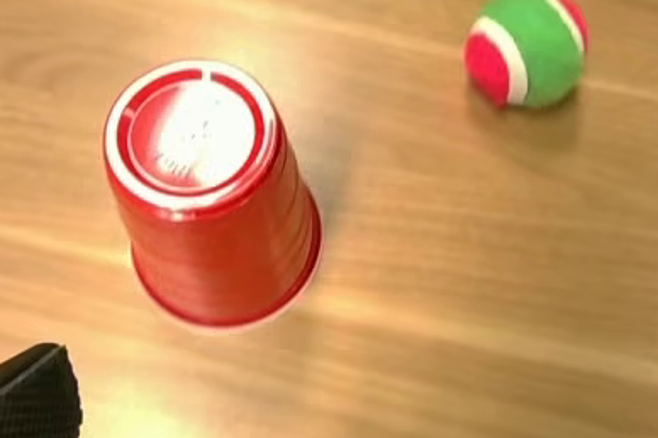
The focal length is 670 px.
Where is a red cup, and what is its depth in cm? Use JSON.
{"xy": [217, 209], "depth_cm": 22.7}
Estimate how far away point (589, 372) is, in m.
0.323
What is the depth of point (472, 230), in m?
0.349
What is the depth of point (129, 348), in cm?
30.5
